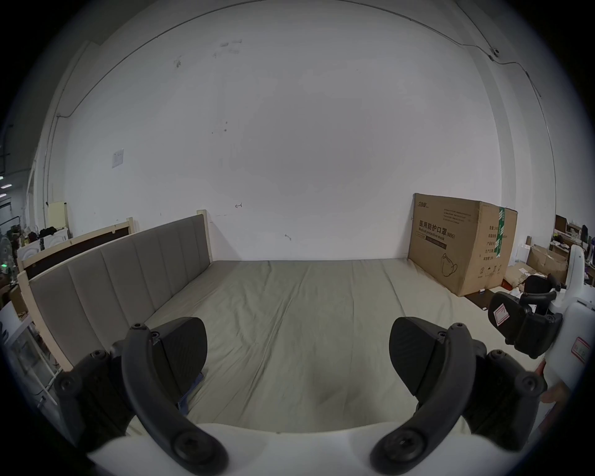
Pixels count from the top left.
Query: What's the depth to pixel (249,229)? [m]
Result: 1.186 metres.
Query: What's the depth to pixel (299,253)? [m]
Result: 1.221 metres.
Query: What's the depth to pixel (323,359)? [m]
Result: 0.438 metres.
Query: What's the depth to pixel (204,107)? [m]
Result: 0.954 metres.
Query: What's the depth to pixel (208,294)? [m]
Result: 0.776 metres.
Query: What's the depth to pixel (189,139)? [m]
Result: 1.019 metres.
